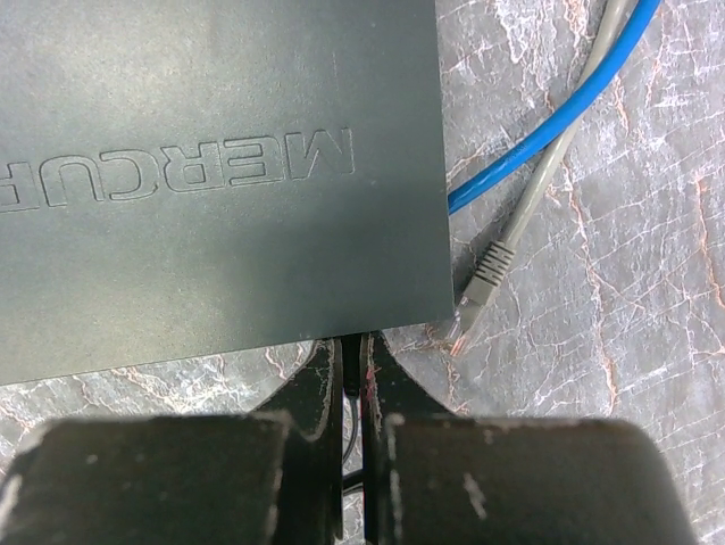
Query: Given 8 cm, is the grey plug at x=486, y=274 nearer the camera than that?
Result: no
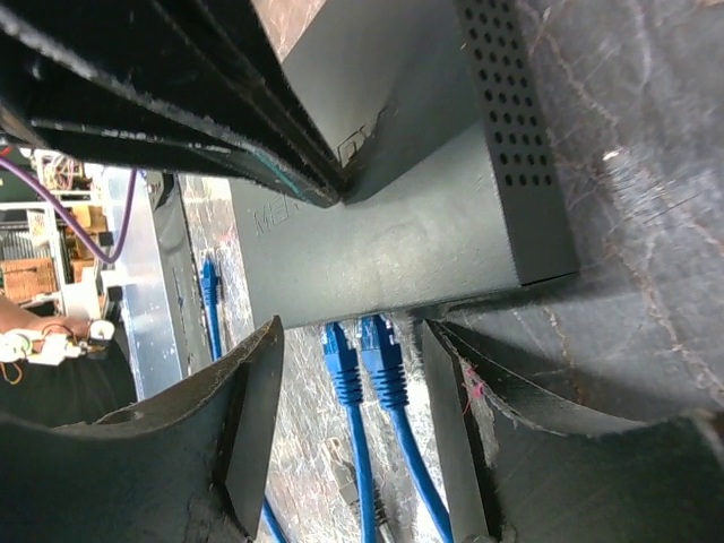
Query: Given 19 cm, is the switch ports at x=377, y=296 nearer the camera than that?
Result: yes
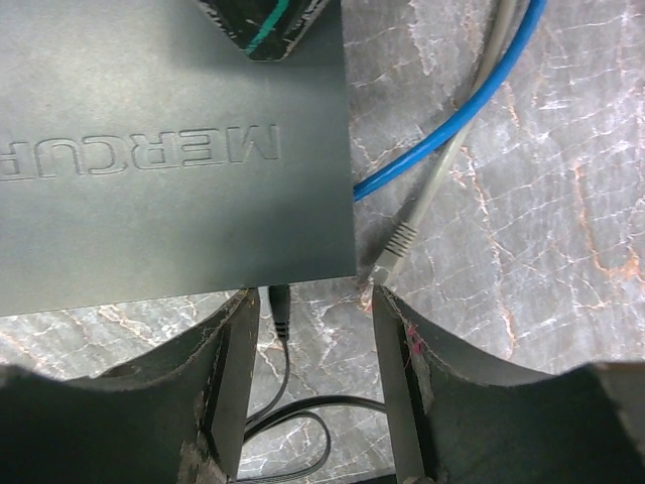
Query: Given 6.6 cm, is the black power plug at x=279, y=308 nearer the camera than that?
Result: no
